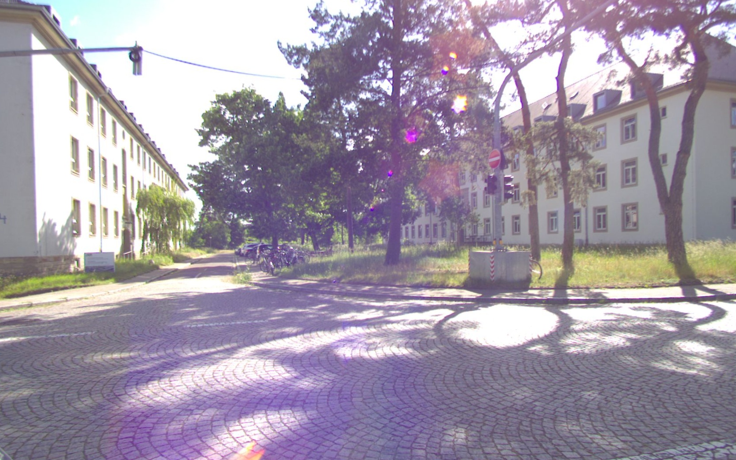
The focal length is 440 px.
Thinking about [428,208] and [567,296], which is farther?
[428,208]

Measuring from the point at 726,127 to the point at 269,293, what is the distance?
35.4 meters

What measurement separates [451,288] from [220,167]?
23.2 metres

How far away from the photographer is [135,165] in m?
40.3

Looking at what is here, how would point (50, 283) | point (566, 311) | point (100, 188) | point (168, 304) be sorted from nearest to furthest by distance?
point (566, 311) < point (168, 304) < point (50, 283) < point (100, 188)

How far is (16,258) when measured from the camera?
63.4 feet

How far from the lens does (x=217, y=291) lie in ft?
48.0

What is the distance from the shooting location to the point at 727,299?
11.4 meters

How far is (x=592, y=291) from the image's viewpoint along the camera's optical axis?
40.7ft

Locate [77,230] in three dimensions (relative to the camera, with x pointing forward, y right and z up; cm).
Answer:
(2514, -1720, -3)

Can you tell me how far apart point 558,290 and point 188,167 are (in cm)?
2539

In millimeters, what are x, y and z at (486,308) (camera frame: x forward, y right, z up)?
(9921, 2633, -1703)

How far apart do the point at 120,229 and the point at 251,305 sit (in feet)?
96.6

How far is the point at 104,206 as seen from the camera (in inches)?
1196

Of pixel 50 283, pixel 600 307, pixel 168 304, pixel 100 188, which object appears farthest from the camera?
pixel 100 188

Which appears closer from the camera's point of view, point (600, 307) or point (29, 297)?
point (600, 307)

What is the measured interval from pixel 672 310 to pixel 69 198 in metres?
27.2

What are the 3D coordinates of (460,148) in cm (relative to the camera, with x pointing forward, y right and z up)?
(2208, 454, 393)

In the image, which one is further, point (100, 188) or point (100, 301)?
point (100, 188)

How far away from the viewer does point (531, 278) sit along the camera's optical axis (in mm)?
13747

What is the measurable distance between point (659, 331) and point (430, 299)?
5.86 m

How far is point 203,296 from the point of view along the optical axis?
12672mm

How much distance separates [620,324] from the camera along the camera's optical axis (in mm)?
7281
